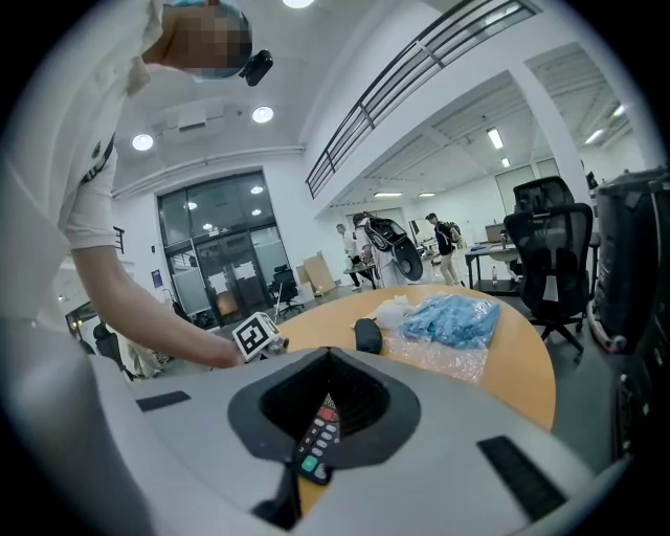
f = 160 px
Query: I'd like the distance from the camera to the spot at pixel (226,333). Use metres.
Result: Depth: 3.28 metres.
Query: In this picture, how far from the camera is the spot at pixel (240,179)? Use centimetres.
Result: The spot at pixel (240,179) sits about 408 centimetres away.
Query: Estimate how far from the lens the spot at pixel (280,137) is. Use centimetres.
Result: It's 379 centimetres away.
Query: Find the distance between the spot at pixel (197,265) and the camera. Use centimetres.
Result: 356 centimetres from the camera.
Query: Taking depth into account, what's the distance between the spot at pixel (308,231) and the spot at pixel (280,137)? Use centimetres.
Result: ~307 centimetres
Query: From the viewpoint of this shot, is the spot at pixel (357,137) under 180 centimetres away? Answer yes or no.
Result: No
